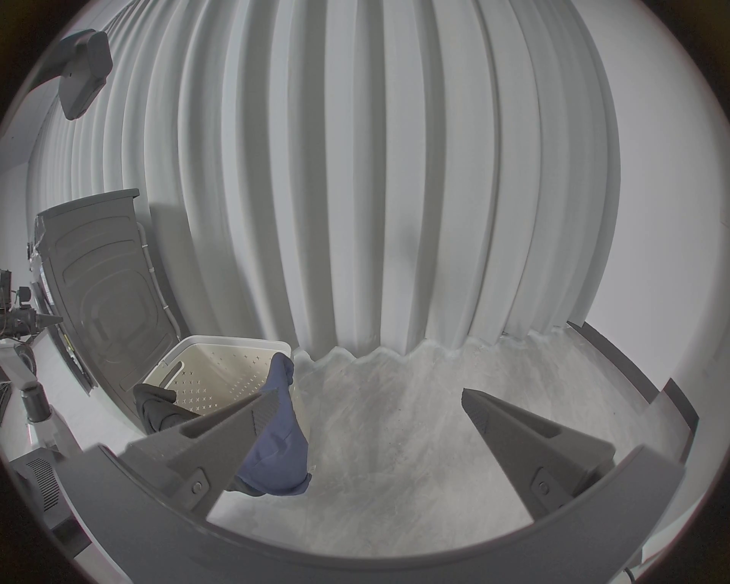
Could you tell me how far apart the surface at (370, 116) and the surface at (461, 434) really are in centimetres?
106.2 centimetres
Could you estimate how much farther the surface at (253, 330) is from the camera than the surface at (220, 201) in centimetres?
24.7 centimetres
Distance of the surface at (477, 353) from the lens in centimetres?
88.2 centimetres
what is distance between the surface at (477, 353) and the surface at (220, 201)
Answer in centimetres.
131.3 centimetres
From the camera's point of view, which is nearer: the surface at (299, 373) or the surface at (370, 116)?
The surface at (370, 116)
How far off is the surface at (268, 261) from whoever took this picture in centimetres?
68.2 centimetres
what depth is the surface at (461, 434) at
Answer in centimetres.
53.2 centimetres
